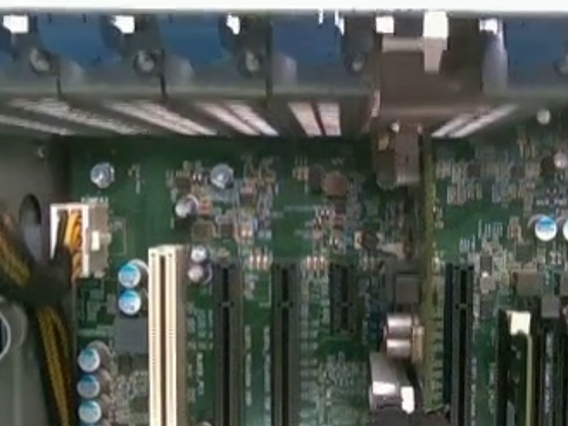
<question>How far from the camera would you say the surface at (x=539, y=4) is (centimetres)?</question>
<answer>8.8</answer>
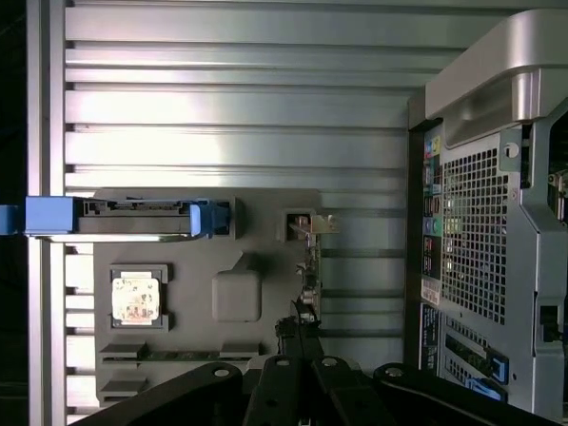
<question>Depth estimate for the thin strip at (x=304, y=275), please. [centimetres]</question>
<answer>29.8</answer>
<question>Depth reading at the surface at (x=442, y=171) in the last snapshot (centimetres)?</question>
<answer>31.3</answer>
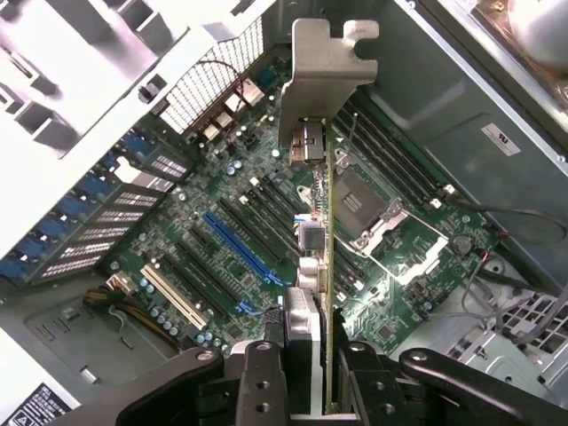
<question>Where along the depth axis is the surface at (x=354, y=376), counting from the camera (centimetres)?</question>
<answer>8.9</answer>
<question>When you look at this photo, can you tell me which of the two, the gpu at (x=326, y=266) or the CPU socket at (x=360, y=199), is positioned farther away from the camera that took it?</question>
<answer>CPU socket</answer>
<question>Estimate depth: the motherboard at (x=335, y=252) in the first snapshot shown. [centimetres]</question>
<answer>24.1</answer>
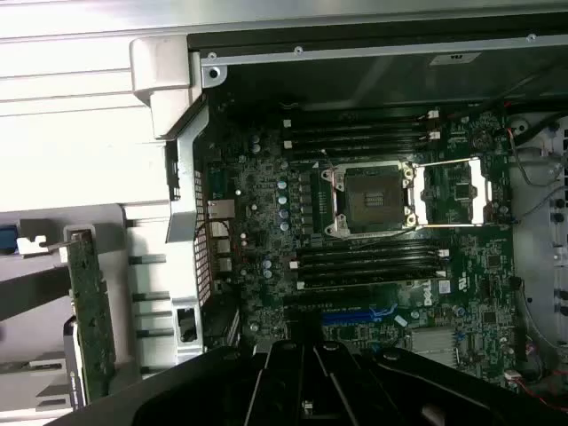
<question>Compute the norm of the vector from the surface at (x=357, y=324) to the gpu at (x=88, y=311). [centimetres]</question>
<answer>25.3</answer>
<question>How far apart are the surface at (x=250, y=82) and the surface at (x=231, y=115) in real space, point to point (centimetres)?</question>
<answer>10.5</answer>
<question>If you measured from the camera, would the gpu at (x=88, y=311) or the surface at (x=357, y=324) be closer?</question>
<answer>gpu at (x=88, y=311)</answer>
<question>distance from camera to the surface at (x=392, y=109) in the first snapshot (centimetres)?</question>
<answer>12.9</answer>
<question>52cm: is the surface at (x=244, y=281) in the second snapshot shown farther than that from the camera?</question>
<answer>no</answer>
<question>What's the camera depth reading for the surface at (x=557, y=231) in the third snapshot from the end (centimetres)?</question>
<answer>20.1</answer>
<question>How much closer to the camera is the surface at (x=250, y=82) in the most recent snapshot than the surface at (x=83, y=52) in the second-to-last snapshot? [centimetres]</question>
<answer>13.6</answer>
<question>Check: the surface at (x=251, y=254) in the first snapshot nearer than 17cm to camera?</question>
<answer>no</answer>
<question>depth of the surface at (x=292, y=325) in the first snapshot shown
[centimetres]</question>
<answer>24.2</answer>
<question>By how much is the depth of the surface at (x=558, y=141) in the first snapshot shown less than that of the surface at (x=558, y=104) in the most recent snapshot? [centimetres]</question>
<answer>13.2</answer>
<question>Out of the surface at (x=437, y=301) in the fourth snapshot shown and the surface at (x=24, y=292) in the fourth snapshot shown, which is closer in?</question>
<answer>surface at (x=24, y=292) in the fourth snapshot shown</answer>
